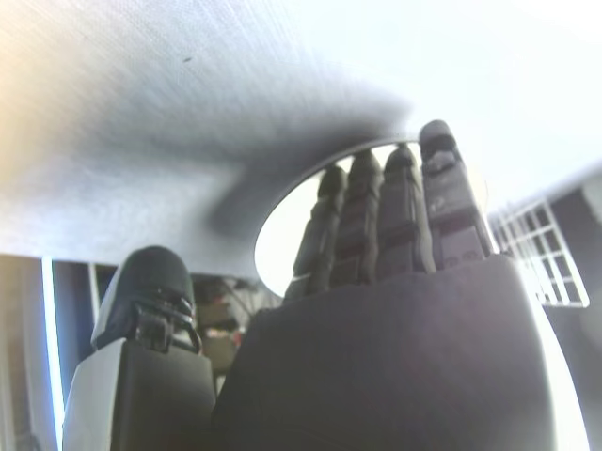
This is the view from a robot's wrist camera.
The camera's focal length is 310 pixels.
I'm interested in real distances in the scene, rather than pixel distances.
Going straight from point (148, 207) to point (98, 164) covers 6.0 centimeters.
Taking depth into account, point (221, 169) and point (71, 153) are 7.0 centimeters apart.
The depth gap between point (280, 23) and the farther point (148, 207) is 10.4 centimeters.
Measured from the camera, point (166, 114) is 12.5 centimeters away.
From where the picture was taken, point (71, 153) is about 13.2 centimeters away.
